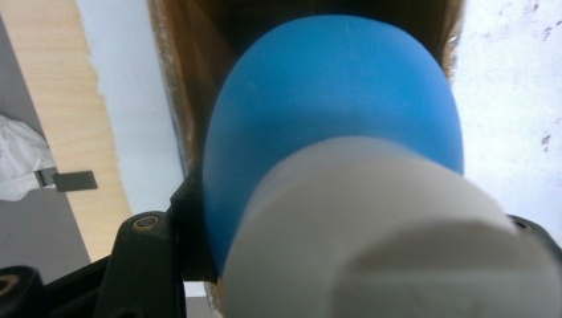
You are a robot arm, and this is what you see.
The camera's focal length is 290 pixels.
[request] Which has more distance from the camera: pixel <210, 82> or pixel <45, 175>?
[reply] Pixel <45, 175> is further.
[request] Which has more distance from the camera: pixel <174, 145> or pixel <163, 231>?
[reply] Pixel <174, 145> is further.
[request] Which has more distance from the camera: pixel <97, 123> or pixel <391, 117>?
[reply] Pixel <97, 123> is further.
